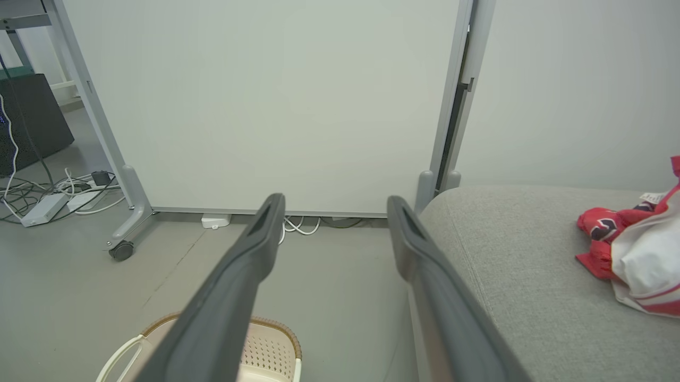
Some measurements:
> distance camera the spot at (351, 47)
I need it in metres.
Looks like 0.613 m.
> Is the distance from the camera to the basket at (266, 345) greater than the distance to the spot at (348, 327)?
no
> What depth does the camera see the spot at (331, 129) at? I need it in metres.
Maybe 0.722 m.
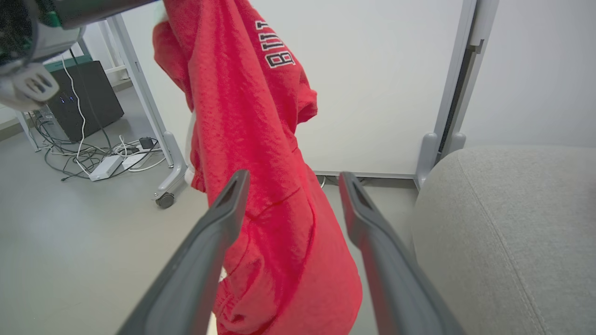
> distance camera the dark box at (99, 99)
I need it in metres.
Looks like 1.694 m.
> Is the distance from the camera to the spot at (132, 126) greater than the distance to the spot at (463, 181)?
yes
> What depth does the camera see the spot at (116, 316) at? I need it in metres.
Maybe 0.549 m.
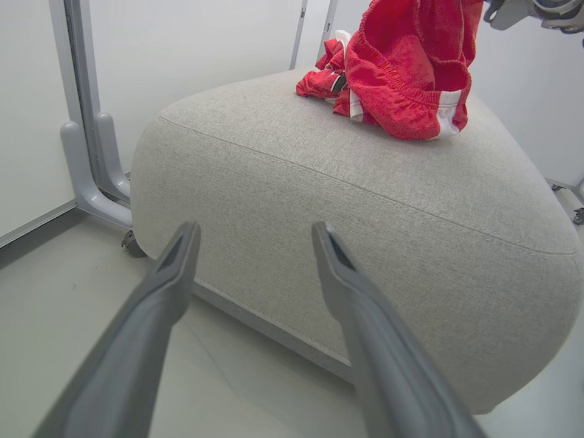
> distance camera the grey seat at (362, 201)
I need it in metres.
Looks like 0.300 m.
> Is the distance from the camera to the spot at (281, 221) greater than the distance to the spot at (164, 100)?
no
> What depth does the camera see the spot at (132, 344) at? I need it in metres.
Maybe 0.062 m.
